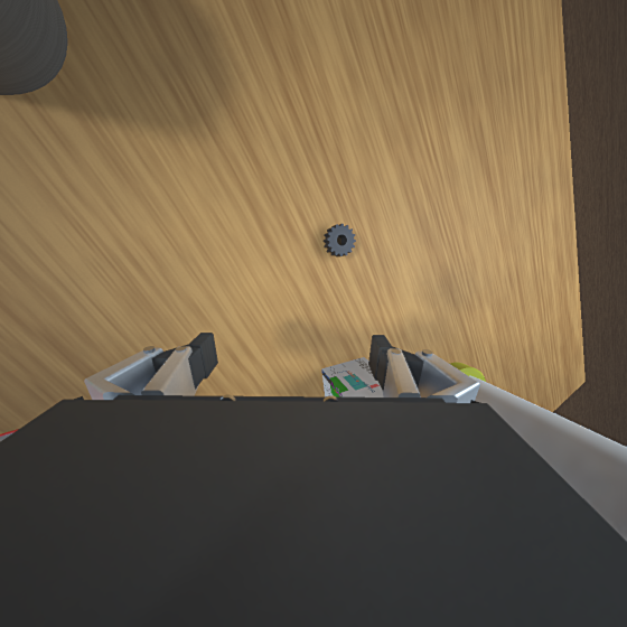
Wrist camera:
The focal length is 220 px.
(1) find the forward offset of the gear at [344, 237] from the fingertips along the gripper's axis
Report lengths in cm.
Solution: 9.5 cm more.
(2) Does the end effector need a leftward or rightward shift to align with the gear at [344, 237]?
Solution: Right.
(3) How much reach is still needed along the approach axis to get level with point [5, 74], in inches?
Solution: Roughly 1.6 in.
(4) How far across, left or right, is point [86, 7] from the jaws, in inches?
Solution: About 4.7 in left.
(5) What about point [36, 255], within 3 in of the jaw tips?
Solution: no
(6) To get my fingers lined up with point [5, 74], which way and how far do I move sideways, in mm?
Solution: Just about 149 mm left.
